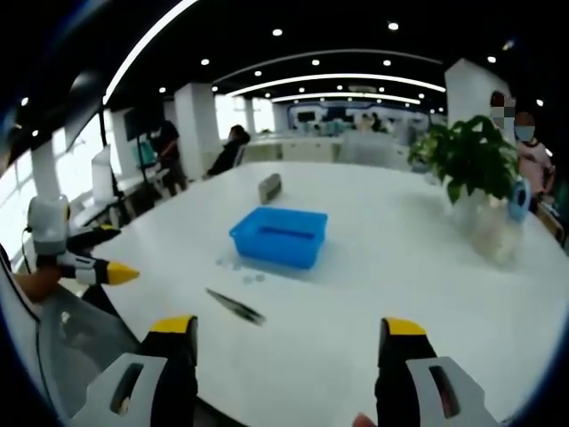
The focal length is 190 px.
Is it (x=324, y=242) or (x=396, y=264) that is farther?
(x=324, y=242)

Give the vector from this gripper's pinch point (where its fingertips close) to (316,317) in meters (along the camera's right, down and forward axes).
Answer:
(0.039, 0.067, 0.118)

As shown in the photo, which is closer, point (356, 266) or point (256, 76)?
point (356, 266)

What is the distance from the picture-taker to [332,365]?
0.18 meters

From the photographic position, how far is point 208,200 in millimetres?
689

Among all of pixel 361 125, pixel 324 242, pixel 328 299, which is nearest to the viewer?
pixel 328 299

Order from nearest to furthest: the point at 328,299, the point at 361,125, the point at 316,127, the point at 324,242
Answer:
the point at 328,299 < the point at 324,242 < the point at 361,125 < the point at 316,127

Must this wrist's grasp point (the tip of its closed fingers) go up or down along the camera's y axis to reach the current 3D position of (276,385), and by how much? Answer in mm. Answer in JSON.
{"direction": "down", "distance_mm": 120}

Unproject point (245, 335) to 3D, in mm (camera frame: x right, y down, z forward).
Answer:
(-55, 149, 222)

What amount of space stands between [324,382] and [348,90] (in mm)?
6111

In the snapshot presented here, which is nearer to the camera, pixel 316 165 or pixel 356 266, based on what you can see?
pixel 356 266

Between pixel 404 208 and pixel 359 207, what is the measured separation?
158mm

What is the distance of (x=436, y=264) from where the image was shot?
288 millimetres

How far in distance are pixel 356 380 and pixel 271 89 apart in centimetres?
625.8

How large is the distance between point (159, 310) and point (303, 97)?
5948 mm

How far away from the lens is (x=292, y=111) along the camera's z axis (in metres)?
4.96

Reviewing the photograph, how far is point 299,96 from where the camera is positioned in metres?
4.63

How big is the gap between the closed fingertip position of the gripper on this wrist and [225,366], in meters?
0.15

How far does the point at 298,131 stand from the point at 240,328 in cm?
553.1

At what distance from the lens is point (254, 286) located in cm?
30.3

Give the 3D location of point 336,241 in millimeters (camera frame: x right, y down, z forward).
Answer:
(108, 32, 396)

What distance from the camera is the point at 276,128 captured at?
5266 millimetres

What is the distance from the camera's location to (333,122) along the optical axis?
4.55 meters

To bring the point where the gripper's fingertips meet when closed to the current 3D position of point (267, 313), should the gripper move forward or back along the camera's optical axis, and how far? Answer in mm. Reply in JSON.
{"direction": "forward", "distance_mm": 129}

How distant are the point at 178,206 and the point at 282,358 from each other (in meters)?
0.69

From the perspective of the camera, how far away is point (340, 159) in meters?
1.55

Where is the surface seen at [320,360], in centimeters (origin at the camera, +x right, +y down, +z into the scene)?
(4.1, 16.3, 18.4)
